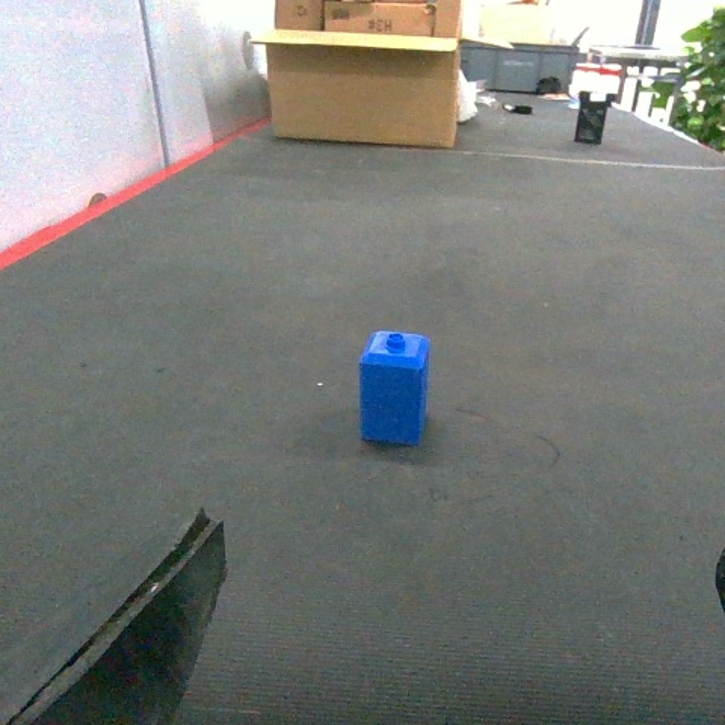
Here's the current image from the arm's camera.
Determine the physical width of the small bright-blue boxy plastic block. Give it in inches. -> 1.9
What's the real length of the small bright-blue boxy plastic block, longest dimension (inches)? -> 3.2
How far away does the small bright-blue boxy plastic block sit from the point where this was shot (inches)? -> 16.5
